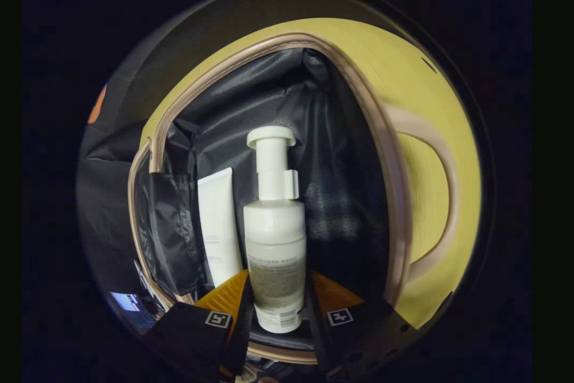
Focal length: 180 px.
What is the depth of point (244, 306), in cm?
9.0
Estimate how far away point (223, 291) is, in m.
0.104
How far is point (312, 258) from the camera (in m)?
0.156
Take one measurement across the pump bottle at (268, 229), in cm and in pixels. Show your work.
Actual size ~ 3.9 cm
Edges: (244, 231), (305, 228)
Apparent size = sqrt((305 - 244)**2 + (231 - 228)**2) = 61 px
